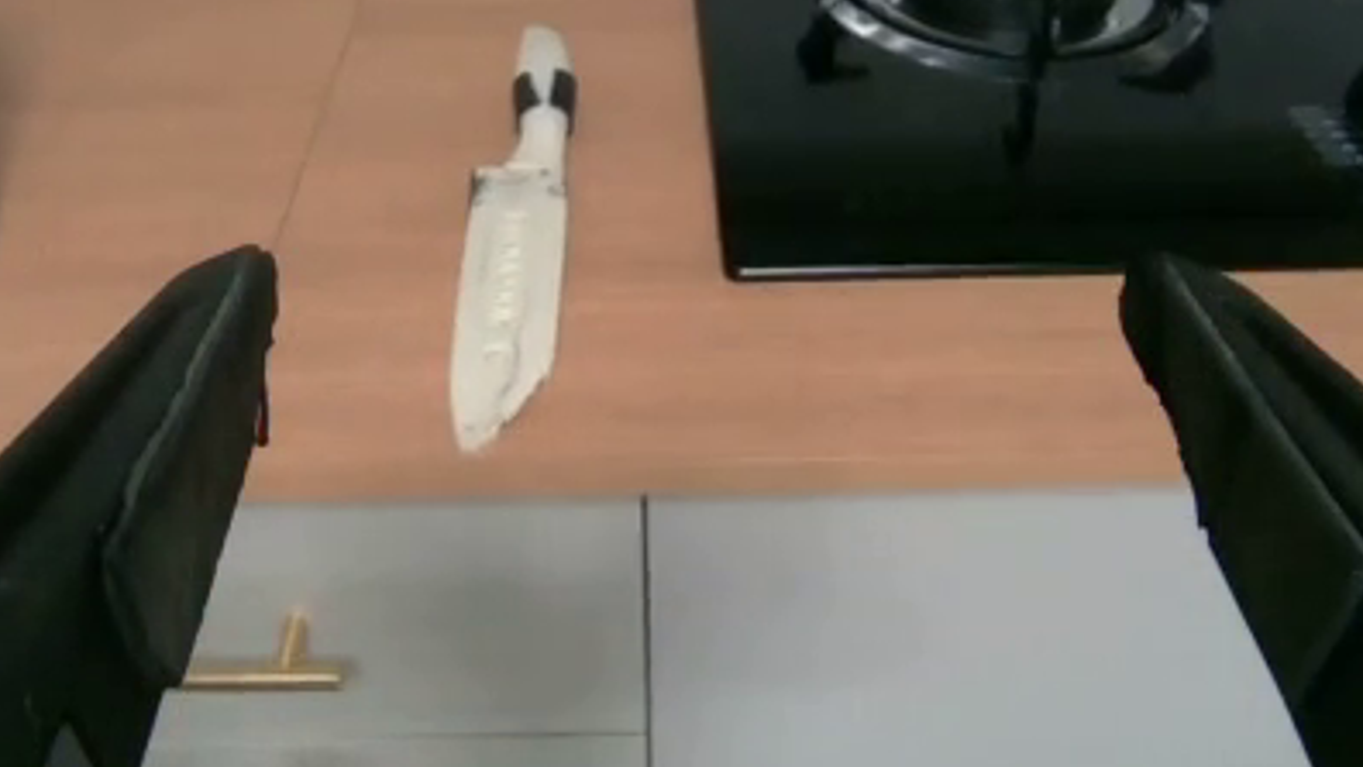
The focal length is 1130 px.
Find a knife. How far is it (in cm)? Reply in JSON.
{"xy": [518, 190], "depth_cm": 51.0}
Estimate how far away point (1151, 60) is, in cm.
59.8
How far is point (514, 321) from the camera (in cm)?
45.5
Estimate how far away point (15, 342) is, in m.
0.46
